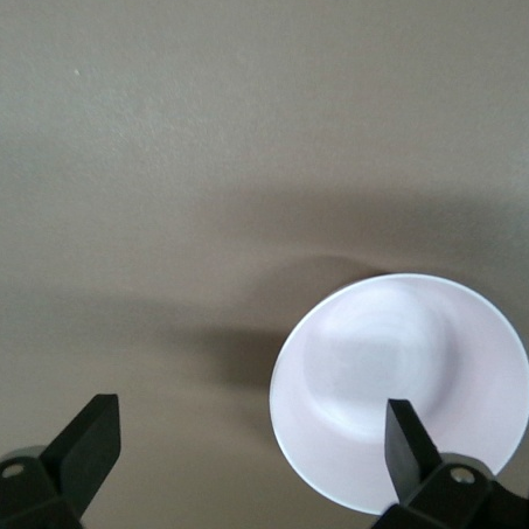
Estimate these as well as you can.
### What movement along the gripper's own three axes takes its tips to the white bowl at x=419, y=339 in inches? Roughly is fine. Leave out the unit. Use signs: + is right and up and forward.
[+3, +0, +3]

